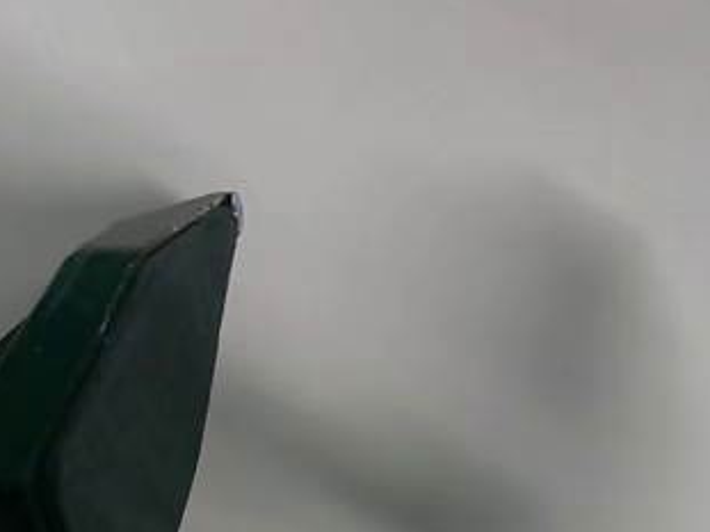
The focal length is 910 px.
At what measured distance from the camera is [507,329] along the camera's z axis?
4.54 inches

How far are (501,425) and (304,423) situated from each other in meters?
0.024

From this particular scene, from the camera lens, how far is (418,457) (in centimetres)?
10.6

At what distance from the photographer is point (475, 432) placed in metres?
0.108

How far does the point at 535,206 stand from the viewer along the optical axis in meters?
0.124

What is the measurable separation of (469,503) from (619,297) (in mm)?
35

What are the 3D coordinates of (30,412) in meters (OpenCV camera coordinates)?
(-0.022, 0.010, 0.065)

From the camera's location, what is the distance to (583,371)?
0.374ft

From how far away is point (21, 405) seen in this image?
66 millimetres

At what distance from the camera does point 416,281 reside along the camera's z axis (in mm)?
116

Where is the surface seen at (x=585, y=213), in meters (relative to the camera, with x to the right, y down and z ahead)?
(0.033, -0.007, 0.125)

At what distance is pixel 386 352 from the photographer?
0.362 ft

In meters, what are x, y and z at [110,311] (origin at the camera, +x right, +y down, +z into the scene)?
(-0.018, 0.003, 0.072)

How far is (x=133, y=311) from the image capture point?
0.242 feet
